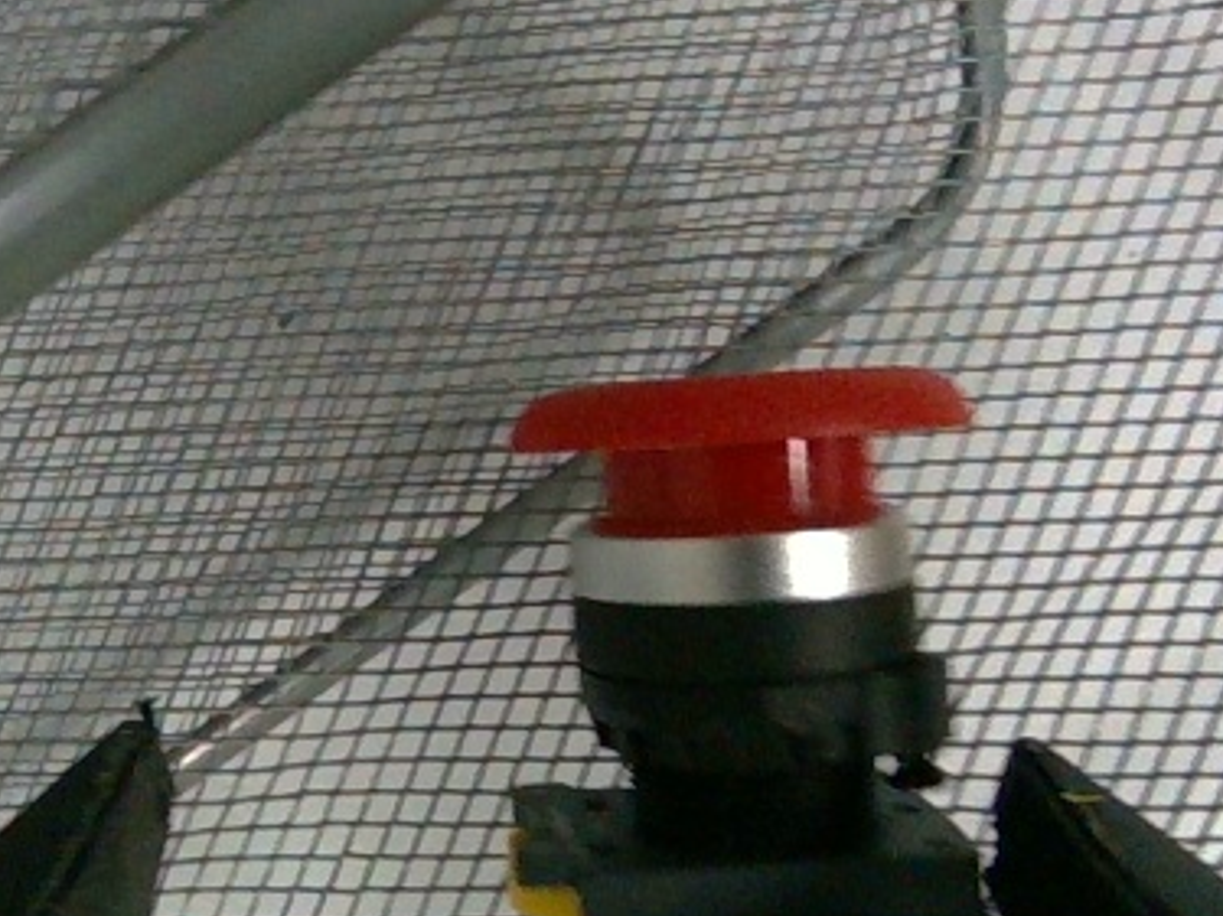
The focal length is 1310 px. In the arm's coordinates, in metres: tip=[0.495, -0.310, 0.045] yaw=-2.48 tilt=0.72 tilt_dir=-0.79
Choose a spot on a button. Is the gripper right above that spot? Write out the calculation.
Button: at (745, 637)
Spot straight below the gripper: (556, 729)
Gap right in the image: about 0.013 m
Gap up in the image: about 0.007 m
Image right, in the arm's axes = (cos(yaw), sin(yaw)) = (cos(-2.48), sin(-2.48)) = (-0.789, -0.614)
Image up, in the arm's axes = (-sin(yaw), cos(yaw)) = (0.614, -0.789)
Move = gap right * image right + gap up * image up = 0.013 * (-0.789, -0.614) + 0.007 * (0.614, -0.789) = (-0.006, -0.014) m
Target = tip + move = (0.495, -0.310) + (-0.006, -0.014) = (0.489, -0.324) m
Length of the move = sqrt((-0.006)^2 + (-0.014)^2) = 0.015 m
Lined up (within 0.02 m)? 0.015 < 0.02, so yes
